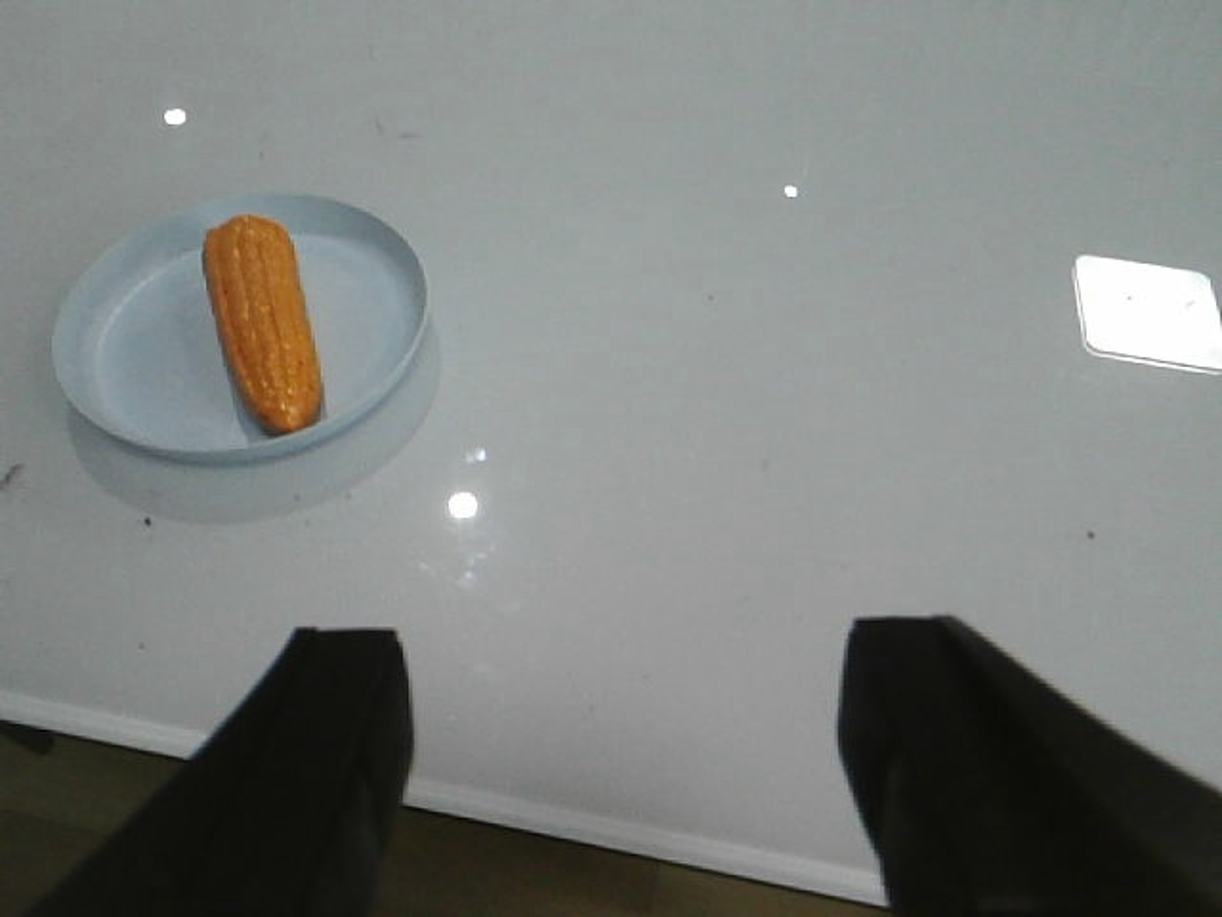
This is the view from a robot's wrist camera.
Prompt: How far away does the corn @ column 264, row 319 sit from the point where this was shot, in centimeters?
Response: It's 45.9cm away.

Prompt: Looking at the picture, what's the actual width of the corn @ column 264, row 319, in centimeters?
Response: 4.3cm wide.

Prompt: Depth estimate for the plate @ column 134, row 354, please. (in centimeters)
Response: I'd estimate 49.4cm.

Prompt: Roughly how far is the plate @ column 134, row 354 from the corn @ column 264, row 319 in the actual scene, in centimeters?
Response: Just about 8.8cm.

